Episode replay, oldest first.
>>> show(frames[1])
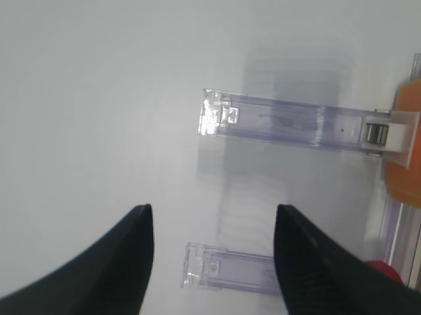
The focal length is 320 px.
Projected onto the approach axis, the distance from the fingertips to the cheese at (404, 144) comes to 4.1 inches.
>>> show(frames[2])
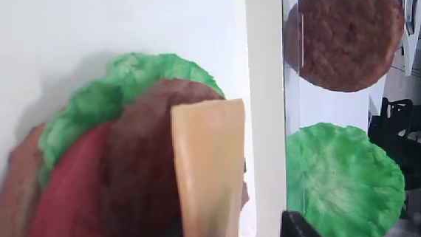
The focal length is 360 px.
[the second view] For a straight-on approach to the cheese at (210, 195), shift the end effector 0.4 inches left and 0.4 inches up.
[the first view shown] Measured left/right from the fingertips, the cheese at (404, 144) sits 5.3 inches right.
